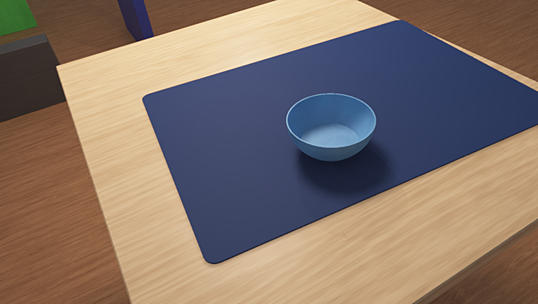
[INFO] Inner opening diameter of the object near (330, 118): 122 mm
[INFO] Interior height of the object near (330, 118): 42 mm
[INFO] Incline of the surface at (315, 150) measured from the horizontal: 81°
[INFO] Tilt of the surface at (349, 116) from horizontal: 57°
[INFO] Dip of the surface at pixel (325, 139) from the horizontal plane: 0°
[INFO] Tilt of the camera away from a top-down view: 48°
